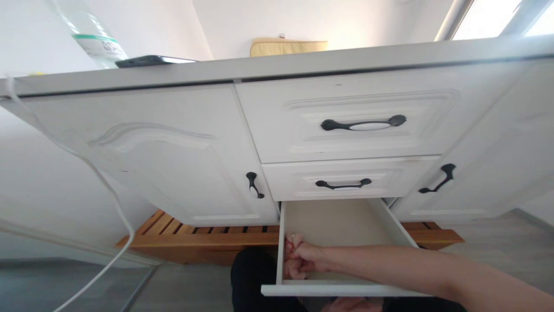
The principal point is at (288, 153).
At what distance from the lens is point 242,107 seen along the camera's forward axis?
8.48 inches

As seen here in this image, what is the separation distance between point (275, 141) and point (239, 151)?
0.278 feet

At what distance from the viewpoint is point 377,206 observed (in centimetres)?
49.4

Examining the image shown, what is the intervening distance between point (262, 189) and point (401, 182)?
37.7 cm

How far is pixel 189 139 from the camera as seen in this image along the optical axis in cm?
26.1

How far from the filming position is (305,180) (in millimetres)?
356

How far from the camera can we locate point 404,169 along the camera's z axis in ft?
1.044

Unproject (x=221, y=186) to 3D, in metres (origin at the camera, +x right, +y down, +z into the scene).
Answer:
(-0.189, 0.123, 0.380)

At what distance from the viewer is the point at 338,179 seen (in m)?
0.346

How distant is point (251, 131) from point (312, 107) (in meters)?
0.120

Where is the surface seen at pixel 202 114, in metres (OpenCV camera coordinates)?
(-0.142, -0.086, 0.222)

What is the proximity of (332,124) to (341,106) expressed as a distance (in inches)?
1.52

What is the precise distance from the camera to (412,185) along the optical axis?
36.8 cm

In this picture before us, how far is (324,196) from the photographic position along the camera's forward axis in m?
0.423

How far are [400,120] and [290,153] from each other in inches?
8.05

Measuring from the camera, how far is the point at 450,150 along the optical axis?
11.15 inches

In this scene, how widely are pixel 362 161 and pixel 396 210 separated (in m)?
0.373

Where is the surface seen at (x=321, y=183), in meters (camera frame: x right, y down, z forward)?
(0.083, 0.101, 0.342)
